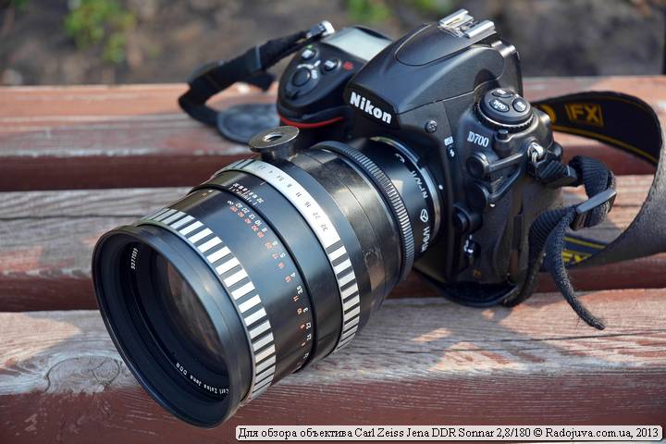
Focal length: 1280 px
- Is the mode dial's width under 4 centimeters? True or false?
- true
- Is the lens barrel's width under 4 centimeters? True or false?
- false
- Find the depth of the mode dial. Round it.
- Somewhere near 60 centimeters.
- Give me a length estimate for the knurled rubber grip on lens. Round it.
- It measures roughly 7 centimeters.
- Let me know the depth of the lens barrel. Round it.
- Roughly 55 centimeters from the viewpoint.
